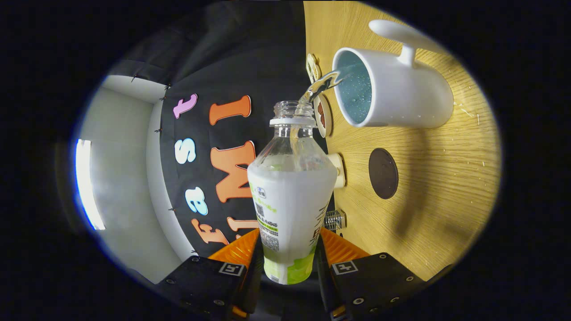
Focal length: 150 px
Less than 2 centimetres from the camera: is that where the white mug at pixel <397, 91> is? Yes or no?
No.
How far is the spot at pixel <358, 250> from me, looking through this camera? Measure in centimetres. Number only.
8.4
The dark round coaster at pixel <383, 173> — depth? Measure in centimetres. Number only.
19.7
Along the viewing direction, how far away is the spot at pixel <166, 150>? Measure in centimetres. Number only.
97.0
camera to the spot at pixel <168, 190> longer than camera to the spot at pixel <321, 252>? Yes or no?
Yes.
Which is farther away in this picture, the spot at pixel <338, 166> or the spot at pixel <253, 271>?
spot at pixel <338, 166>
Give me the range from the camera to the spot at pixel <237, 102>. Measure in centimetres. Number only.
80.2
